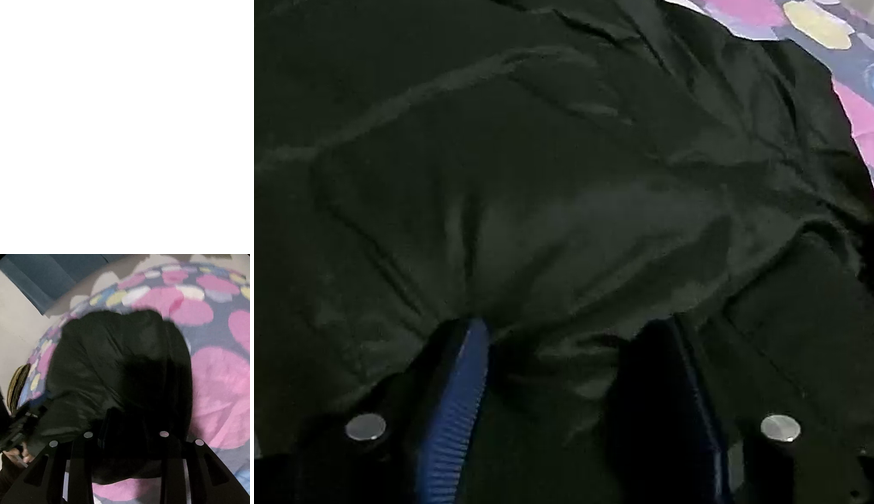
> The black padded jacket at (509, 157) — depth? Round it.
0.14 m
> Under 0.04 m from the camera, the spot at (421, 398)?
No
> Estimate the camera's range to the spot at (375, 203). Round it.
0.13 m
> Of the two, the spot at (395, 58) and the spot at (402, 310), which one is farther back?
The spot at (395, 58)
